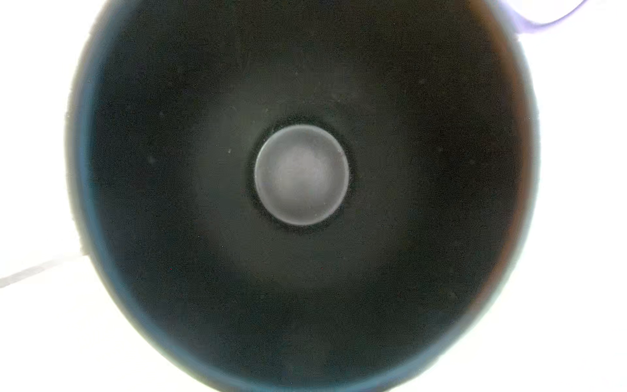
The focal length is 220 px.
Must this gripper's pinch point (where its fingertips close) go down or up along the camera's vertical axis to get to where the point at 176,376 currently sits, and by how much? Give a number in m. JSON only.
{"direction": "down", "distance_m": 0.066}

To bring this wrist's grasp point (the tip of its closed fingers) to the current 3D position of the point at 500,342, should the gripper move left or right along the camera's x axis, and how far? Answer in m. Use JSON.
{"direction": "right", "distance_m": 0.170}

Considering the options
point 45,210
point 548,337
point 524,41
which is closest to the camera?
point 45,210

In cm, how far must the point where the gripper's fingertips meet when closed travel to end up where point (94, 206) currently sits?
8.1

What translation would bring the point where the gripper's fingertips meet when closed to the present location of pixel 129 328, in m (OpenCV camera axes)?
(-0.114, 0.032, 0.049)

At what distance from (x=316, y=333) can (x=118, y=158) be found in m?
0.082

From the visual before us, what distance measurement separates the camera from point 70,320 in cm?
13.7

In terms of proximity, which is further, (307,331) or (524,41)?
(524,41)

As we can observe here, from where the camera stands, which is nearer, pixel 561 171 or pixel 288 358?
pixel 288 358

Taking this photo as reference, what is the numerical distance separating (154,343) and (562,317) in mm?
315

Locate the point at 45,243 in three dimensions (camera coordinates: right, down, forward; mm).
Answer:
(-160, 29, 135)

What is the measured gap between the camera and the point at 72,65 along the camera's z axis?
0.131 m

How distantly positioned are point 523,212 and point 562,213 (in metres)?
0.207

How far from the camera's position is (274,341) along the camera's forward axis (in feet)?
0.240

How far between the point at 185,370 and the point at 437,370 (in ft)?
0.691

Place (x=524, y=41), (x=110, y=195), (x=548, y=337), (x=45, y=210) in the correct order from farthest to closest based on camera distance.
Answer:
(x=548, y=337) > (x=524, y=41) > (x=45, y=210) > (x=110, y=195)

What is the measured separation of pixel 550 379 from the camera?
20.1 cm

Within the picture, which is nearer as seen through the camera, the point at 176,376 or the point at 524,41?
the point at 176,376

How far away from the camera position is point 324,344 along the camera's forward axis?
7.2 cm

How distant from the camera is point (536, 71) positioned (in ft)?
0.586

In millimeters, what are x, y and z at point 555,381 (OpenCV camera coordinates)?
(229, 162, 202)

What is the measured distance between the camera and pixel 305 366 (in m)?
0.062

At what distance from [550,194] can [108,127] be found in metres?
0.295

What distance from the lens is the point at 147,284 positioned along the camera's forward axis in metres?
0.065

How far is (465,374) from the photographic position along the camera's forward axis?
18.7 cm

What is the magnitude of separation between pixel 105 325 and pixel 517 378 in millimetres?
329

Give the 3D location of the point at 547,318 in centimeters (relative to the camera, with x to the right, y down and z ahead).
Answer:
(21.7, 10.6, 19.7)
